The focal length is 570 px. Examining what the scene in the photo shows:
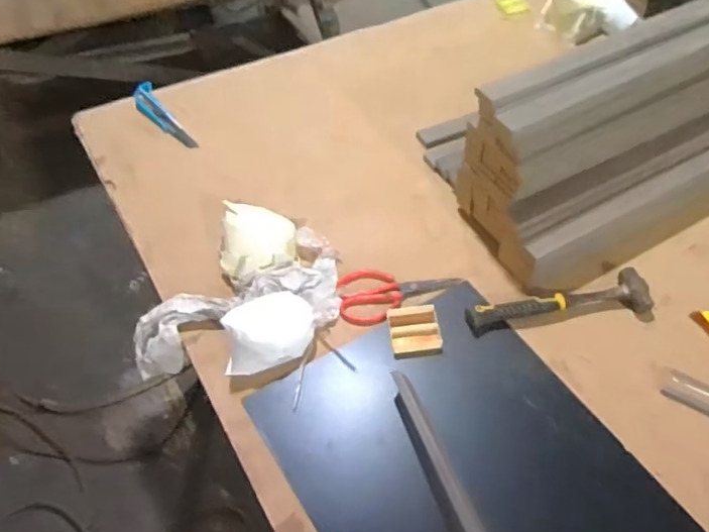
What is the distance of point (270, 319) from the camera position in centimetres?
76.7

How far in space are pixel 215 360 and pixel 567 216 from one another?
0.545 m

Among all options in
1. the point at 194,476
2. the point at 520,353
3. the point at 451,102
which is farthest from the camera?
the point at 194,476

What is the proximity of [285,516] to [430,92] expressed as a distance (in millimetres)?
866

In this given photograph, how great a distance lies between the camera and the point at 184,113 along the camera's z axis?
3.769 ft

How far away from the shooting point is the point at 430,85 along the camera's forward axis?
3.946 ft

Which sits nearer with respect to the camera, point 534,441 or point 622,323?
point 534,441

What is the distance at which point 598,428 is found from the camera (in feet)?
2.284

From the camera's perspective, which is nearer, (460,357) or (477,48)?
(460,357)

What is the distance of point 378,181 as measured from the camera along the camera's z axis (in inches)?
40.92

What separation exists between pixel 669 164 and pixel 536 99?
0.289 metres

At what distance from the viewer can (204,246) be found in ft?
3.142

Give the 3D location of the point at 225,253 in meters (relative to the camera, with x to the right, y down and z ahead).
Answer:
(-0.189, -0.015, 0.885)

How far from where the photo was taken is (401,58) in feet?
4.152

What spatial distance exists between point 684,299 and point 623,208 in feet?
0.551

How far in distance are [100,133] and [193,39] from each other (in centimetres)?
168.2

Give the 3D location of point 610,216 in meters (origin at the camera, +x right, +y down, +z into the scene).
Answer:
(0.396, -0.076, 0.859)

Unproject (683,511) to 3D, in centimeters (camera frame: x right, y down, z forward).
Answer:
(39.6, 29.4, 62.3)

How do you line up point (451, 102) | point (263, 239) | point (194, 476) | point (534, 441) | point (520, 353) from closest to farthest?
point (534, 441) < point (520, 353) < point (263, 239) < point (451, 102) < point (194, 476)

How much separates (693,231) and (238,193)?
0.765 m

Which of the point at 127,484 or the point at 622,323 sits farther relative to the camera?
the point at 127,484

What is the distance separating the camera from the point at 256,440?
28.24 inches

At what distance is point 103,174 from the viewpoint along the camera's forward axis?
3.456 ft
